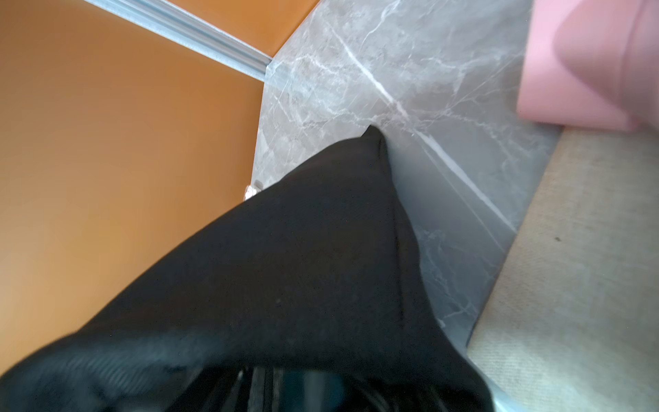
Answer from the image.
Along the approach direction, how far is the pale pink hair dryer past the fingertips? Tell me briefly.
Roughly 3.4 cm ahead of the tips.

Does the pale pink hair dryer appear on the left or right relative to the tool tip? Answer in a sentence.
I'm going with right.

